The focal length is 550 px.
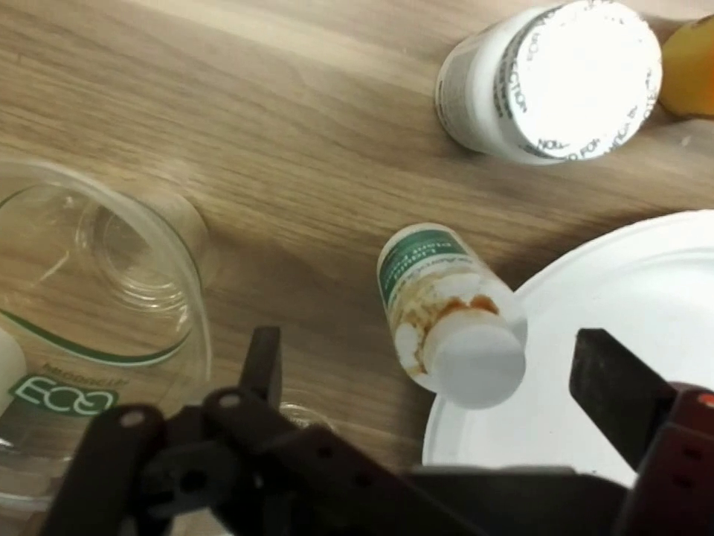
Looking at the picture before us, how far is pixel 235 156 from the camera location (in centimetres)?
22.8

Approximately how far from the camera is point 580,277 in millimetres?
241

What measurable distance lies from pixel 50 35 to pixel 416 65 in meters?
0.146

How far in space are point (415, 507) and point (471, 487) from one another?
2.0cm

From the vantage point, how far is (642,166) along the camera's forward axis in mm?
237

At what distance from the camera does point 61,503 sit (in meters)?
0.083

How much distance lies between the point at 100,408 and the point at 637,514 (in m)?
0.163

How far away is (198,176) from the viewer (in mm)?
229

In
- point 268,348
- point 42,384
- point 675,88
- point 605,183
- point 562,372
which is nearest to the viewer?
point 268,348

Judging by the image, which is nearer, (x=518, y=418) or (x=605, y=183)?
(x=605, y=183)

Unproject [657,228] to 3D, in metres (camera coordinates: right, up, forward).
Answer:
(0.121, 0.016, 0.229)

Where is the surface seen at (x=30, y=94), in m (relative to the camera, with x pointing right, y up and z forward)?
(-0.134, 0.071, 0.217)

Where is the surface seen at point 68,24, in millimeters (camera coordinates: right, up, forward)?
(-115, 96, 211)

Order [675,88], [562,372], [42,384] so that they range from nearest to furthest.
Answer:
[42,384]
[675,88]
[562,372]

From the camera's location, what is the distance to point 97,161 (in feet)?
0.740

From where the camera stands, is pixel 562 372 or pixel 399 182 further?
pixel 562 372

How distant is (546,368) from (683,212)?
0.294ft

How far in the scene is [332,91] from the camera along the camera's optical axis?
22.2 centimetres

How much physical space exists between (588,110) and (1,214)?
0.761 feet

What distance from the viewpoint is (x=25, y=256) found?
23.5cm

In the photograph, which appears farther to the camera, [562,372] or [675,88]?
[562,372]

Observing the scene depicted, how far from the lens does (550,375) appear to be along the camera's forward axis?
26.2 cm

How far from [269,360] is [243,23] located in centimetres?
14.6
